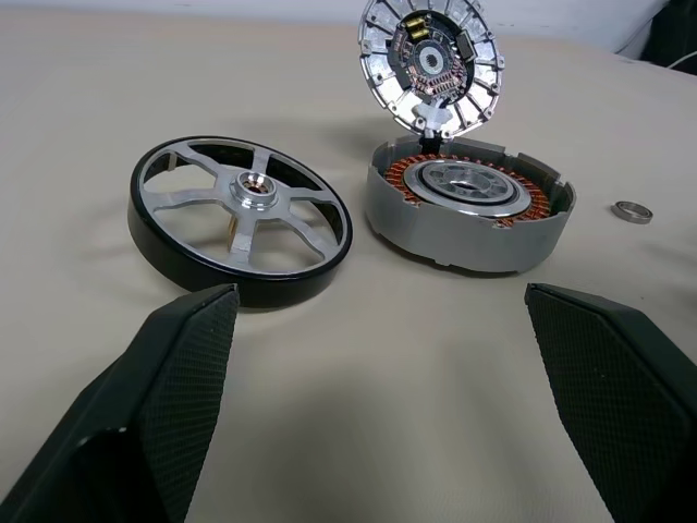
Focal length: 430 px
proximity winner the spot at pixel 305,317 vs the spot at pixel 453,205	The spot at pixel 305,317
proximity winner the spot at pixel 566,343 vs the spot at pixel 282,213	The spot at pixel 566,343
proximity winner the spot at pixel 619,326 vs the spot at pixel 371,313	The spot at pixel 619,326
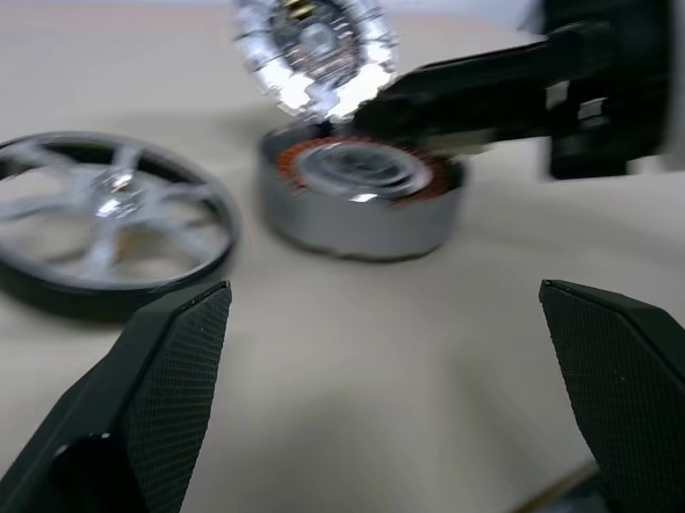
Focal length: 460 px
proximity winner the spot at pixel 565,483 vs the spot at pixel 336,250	The spot at pixel 565,483
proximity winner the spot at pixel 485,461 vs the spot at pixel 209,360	The spot at pixel 209,360
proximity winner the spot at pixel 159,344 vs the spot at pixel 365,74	The spot at pixel 159,344
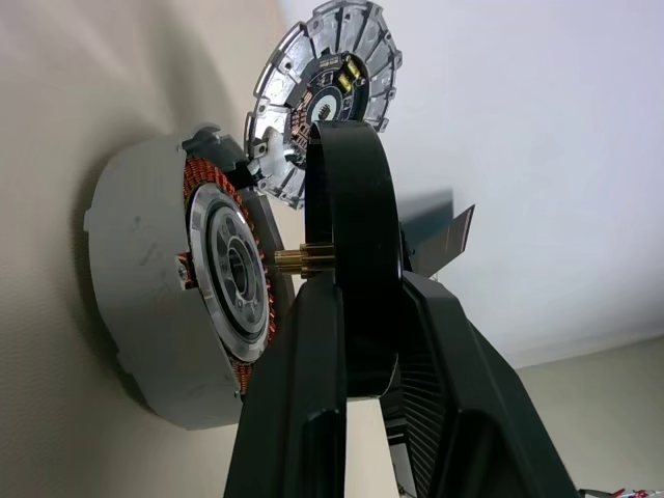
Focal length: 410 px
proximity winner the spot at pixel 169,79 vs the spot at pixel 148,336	The spot at pixel 148,336
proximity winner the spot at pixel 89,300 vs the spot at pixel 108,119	The spot at pixel 89,300
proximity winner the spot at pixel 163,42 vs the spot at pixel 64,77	The spot at pixel 64,77
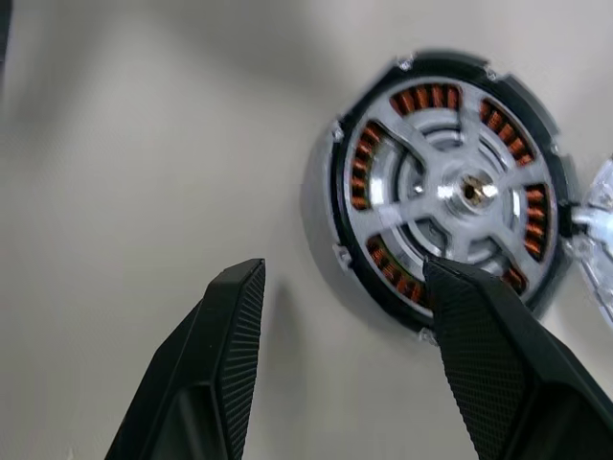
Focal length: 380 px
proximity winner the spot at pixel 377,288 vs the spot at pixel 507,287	The spot at pixel 507,287
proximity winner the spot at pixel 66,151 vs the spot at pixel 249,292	The spot at pixel 249,292
